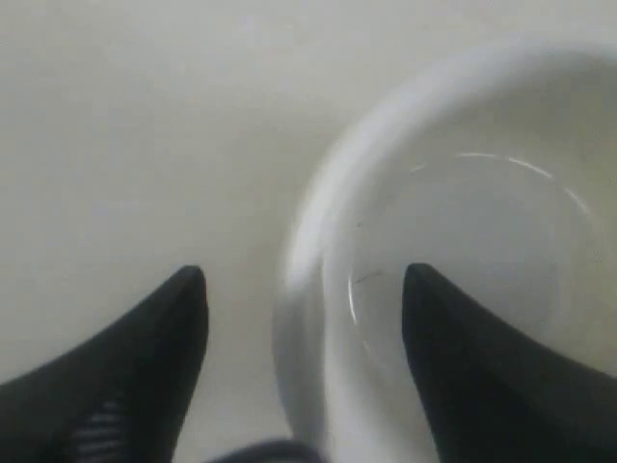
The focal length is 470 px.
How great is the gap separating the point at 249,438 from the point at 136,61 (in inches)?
5.09

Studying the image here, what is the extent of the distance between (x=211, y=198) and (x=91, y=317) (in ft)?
0.176

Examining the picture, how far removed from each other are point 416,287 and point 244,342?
0.229 ft

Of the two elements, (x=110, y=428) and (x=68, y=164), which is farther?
(x=68, y=164)

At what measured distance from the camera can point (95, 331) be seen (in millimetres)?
153

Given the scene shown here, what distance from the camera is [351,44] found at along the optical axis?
167 millimetres

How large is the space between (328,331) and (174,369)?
0.066 meters

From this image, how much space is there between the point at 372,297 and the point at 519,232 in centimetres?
5.4

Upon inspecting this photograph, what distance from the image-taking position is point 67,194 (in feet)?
0.506

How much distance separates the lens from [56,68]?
15.6cm

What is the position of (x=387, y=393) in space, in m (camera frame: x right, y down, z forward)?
(0.027, 0.061, 0.160)

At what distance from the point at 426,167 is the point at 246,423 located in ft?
0.341

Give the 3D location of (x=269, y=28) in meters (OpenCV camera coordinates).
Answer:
(-0.013, -0.063, 0.164)

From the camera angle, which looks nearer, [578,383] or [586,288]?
[578,383]

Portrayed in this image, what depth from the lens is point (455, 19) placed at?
0.559ft

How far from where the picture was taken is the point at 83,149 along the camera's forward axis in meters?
0.156

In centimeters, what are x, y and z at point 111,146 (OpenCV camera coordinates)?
(-6.4, -2.1, 15.6)

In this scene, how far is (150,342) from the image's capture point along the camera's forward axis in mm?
92

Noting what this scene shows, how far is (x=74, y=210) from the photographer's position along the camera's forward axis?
0.505 ft

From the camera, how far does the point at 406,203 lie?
16.3 cm

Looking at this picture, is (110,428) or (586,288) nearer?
(110,428)
